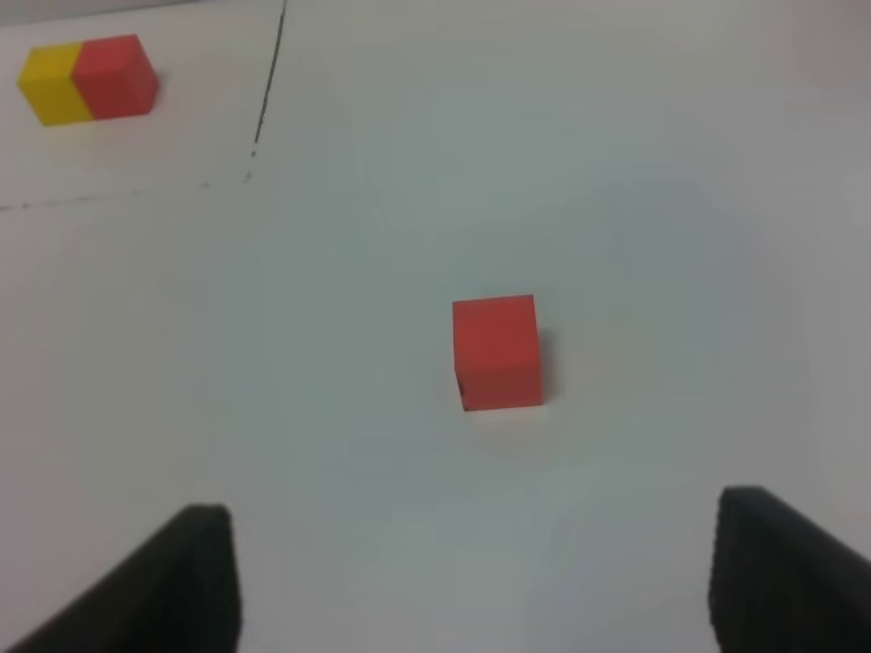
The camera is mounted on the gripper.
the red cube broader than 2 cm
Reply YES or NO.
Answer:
YES
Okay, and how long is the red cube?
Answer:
5.3 cm
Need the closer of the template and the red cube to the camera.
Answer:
the red cube
